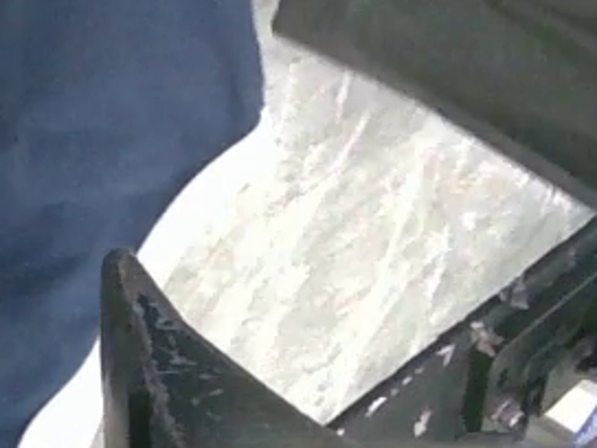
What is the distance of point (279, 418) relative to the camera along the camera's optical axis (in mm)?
84

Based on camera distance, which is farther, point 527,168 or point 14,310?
point 14,310

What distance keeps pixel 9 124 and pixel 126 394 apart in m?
0.10

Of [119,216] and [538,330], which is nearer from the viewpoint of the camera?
[119,216]

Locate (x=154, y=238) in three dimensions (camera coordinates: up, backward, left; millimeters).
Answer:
(-3, -221, 34)

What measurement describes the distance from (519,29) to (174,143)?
72 mm

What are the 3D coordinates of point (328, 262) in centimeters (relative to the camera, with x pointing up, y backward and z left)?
(-1.1, -29.4, -0.7)

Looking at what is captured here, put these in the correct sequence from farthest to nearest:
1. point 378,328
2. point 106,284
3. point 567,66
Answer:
point 378,328 > point 567,66 > point 106,284

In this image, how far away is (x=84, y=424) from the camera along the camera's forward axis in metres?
0.23

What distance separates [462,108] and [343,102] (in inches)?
3.79

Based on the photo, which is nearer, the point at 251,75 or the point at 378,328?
the point at 251,75

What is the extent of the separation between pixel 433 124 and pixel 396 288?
60mm

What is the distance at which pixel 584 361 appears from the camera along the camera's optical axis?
45.2 cm

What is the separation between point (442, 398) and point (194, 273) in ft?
0.59

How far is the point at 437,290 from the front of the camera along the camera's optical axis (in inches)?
14.06

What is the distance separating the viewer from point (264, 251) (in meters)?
0.27

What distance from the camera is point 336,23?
0.545 feet

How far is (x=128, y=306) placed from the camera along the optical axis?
0.11 meters

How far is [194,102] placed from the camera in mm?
196

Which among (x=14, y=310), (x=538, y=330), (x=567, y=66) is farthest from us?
(x=538, y=330)

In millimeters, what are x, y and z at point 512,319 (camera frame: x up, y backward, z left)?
(-37, -405, -81)

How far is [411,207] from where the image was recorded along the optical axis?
1.040ft

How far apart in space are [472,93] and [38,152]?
0.08 m
